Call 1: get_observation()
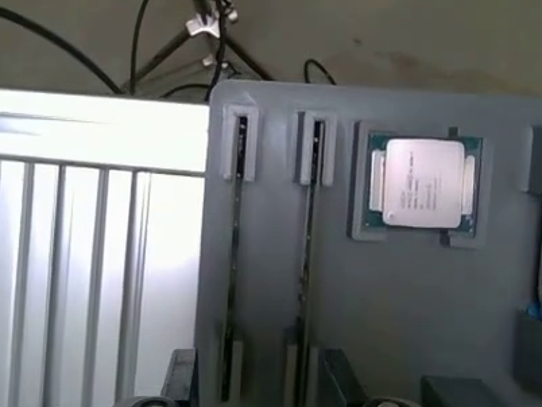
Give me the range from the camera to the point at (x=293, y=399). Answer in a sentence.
Its depth is about 26.6 centimeters.
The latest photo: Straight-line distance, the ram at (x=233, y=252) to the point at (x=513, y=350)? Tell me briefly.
14.9 centimeters or so.
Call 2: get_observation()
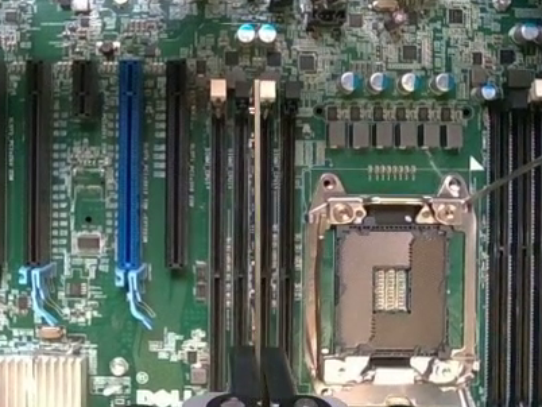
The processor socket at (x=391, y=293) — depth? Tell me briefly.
Around 24.7 centimeters.
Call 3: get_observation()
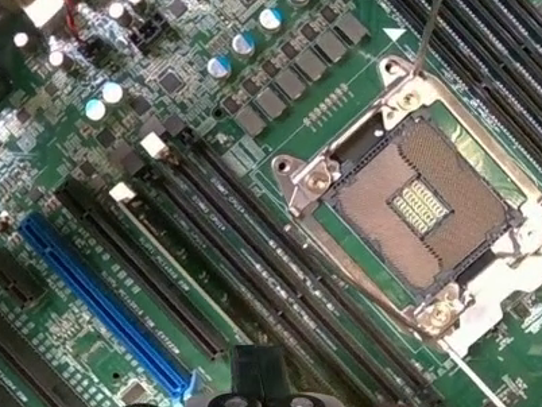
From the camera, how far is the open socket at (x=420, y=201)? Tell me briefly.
Looks like 21.3 centimeters.
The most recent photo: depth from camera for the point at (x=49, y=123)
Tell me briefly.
Depth: 20.1 centimeters.
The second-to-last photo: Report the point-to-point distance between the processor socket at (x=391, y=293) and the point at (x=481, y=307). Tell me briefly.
4.2 centimeters or so.
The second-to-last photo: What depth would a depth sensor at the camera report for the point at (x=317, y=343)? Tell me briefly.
Estimated at 23.0 centimeters.
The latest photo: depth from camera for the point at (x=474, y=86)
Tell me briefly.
Depth: 20.5 centimeters.
